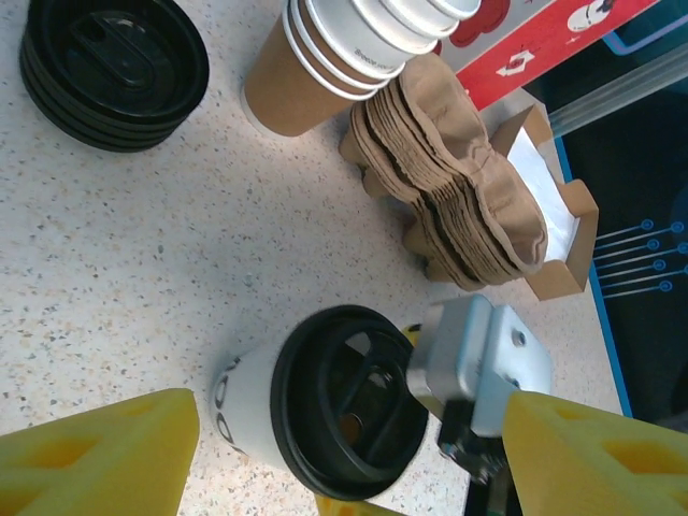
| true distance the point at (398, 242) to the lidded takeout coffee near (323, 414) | 274mm |
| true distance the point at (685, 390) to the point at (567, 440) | 791mm |
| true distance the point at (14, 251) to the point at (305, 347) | 168mm |
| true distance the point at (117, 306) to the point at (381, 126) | 229mm |
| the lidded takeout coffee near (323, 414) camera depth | 166mm |
